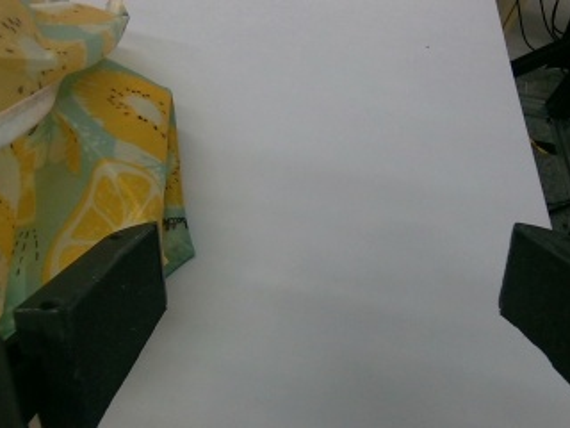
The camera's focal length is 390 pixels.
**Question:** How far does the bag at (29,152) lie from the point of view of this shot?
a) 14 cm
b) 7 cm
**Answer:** a)

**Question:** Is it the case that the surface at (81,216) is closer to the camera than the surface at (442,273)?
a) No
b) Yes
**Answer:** b)

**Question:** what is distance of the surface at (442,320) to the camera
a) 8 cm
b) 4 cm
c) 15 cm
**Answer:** c)

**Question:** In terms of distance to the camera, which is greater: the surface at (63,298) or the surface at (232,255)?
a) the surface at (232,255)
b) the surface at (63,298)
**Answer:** a)

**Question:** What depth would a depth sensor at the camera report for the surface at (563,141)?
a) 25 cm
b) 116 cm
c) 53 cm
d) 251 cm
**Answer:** b)

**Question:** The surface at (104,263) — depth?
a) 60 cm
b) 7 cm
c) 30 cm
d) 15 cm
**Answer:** b)

